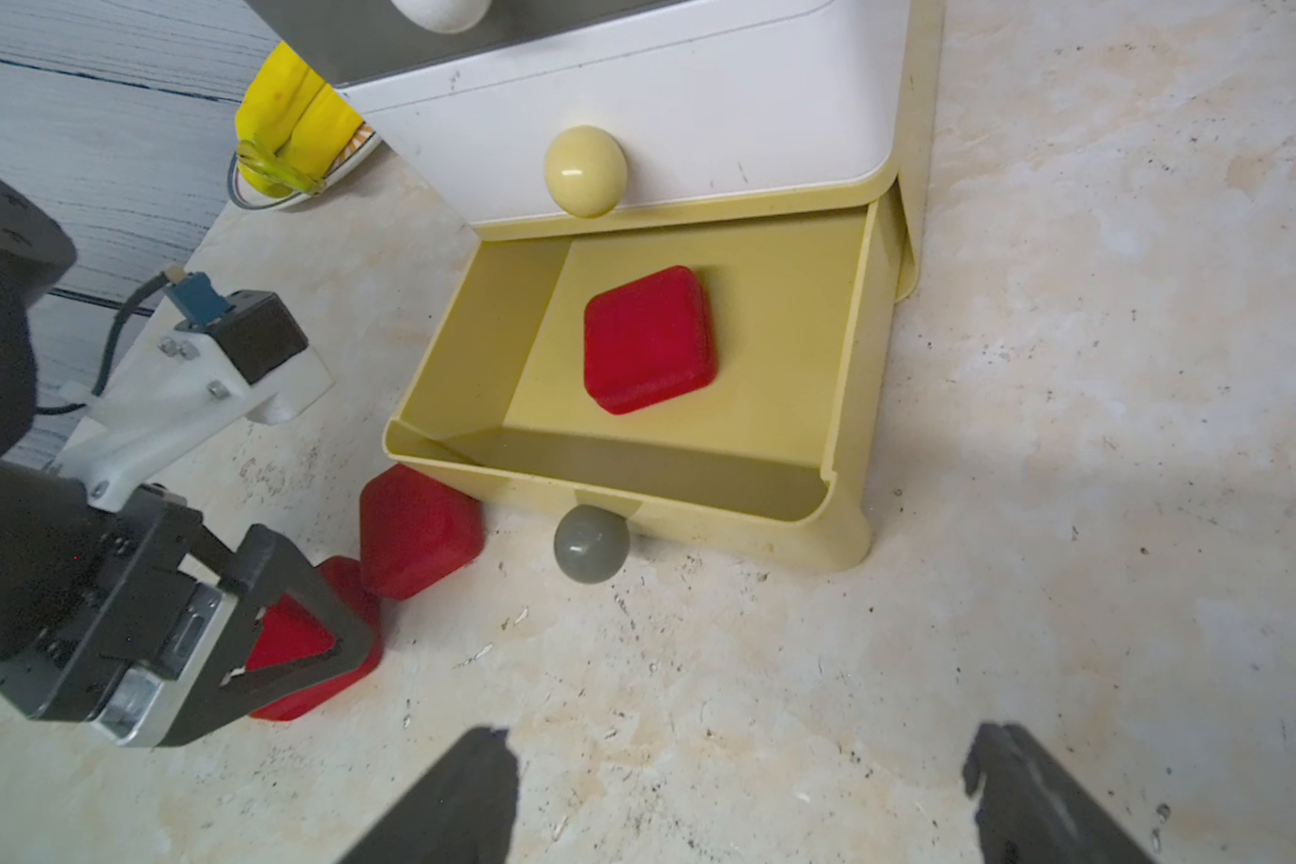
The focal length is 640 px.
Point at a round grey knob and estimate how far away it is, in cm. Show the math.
Location: (589, 542)
Edge pixels: (554, 534), (626, 557)
Size in pixels = sqrt((626 - 554)**2 + (557 - 534)**2) = 76 px
True size ~ 2.8 cm
Depth = focal length * true size / size in pixels = 640 * 2.8 / 76 = 23.6 cm
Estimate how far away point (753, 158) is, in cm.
22.2
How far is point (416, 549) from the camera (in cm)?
28.5
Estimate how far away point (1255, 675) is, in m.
0.183
